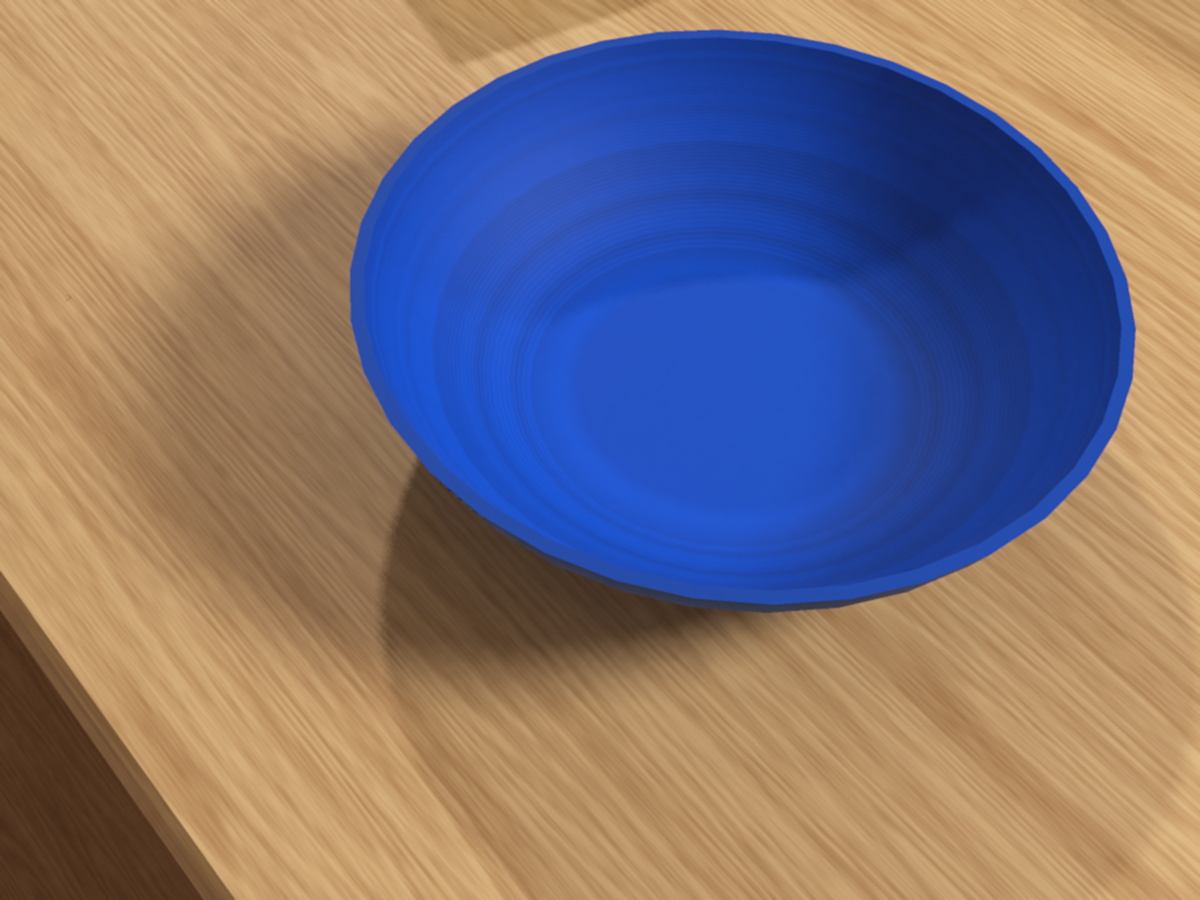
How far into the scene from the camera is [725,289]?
39.7cm

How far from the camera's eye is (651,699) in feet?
1.085

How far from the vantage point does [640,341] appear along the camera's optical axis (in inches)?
15.17

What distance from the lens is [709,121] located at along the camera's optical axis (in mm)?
405

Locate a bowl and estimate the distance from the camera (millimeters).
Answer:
(742, 319), 391 millimeters

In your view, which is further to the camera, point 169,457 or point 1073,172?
point 1073,172

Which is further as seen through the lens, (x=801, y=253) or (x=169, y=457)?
(x=801, y=253)

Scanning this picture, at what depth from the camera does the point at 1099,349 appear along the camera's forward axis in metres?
0.346

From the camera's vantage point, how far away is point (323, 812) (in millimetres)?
313

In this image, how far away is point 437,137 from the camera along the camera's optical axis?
14.68 inches

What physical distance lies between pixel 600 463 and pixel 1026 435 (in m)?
0.093

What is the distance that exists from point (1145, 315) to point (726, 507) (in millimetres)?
125

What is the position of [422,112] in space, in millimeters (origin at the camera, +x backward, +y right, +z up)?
(-439, -48, 91)

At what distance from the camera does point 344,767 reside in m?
0.319

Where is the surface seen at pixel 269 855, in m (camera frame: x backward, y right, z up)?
(-0.307, -0.062, -0.077)

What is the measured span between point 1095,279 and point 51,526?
23.3 cm

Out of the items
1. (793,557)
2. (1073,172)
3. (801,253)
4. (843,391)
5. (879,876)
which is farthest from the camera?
(1073,172)

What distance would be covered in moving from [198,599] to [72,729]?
82.7cm
